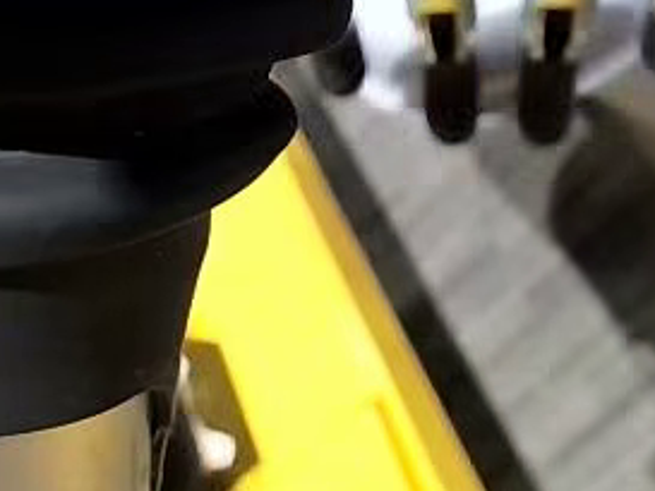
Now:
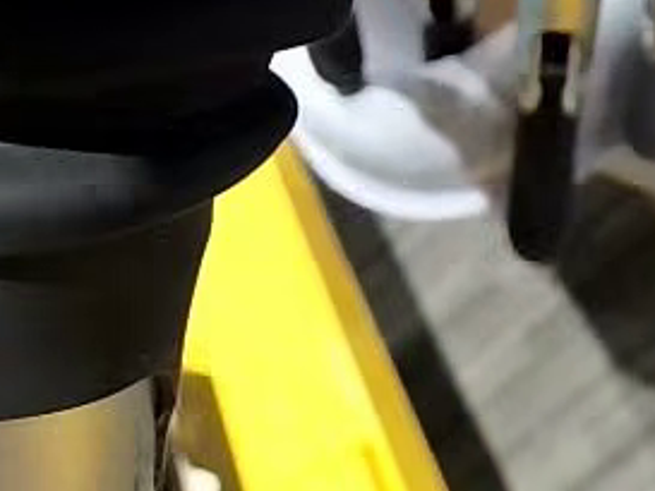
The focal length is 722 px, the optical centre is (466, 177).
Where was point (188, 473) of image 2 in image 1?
[203, 435]
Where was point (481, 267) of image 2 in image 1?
[477, 231]
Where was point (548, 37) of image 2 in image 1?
moved
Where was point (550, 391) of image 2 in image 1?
[551, 348]
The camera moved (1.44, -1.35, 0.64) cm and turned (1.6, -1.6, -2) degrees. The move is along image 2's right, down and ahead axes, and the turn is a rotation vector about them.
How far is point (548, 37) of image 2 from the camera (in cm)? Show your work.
Same point in image 1: it moved, so can't triangulate
Estimated depth: about 12.5 cm
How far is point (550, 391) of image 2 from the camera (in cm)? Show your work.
Same point in image 1: (551, 348)
Lens distortion: small
Without the rotation = (551, 348) rotated by (-1.6, 1.6, 2) degrees = (566, 373)
Disparity in y = 373 - 391 = -18 px
Pixels from centre = 373 - 177 = 196 px
Depth = (focal length * move down - pixels from centre * move ahead) / disparity = (722 * (-1.35) - 196 * 0.64) / (-18) = (-974.7 - 125.44) / (-18) = -1100.14 / (-18) = 61.1 cm
